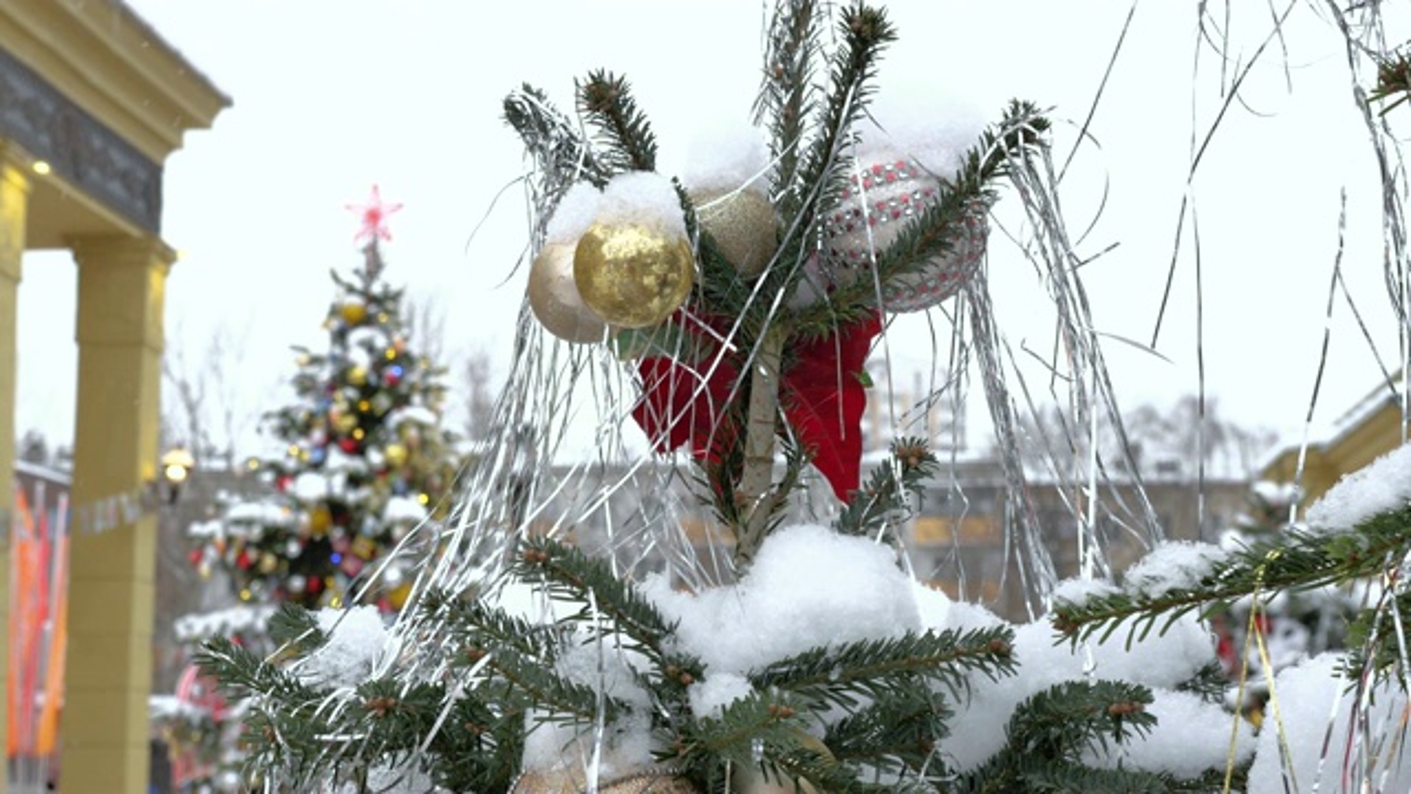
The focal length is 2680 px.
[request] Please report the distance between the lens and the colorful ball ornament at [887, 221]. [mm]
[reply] 1634 mm.
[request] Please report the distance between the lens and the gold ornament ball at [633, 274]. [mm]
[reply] 1558 mm.
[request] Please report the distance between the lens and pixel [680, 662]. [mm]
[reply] 1490 mm.
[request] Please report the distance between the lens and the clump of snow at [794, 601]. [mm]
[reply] 1489 mm.
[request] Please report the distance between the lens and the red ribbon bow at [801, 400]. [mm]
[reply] 1695 mm.
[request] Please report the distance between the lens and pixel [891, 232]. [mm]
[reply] 1629 mm.
